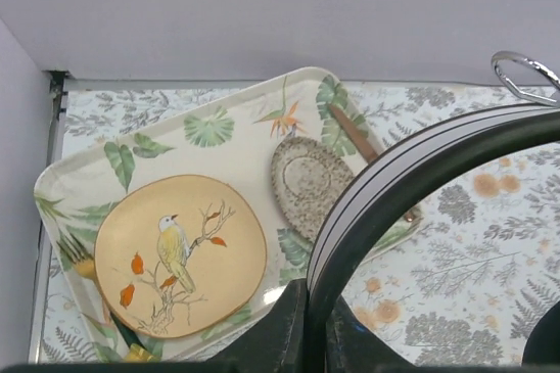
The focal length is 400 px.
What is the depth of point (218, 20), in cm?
52.8
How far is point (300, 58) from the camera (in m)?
0.603
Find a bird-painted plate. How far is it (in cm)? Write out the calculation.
Position in the image: (180, 247)
Edges: (101, 291), (256, 219)
Size in pixels = √((256 - 101)² + (291 - 219)²) = 171 px
True size ≈ 19.8 cm
Depth = focal length × true size / size in pixels = 400 × 19.8 / 171 = 46.3 cm
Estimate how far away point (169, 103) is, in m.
0.584
